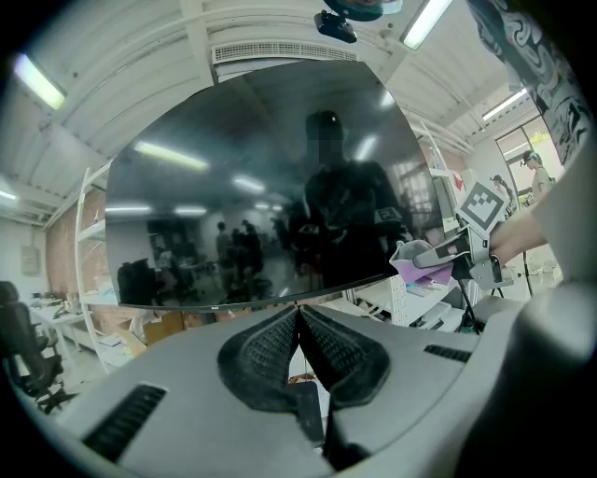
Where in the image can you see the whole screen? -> (252, 187)
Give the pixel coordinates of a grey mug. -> Not in the image.
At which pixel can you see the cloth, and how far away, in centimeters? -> (413, 260), 22.9 cm
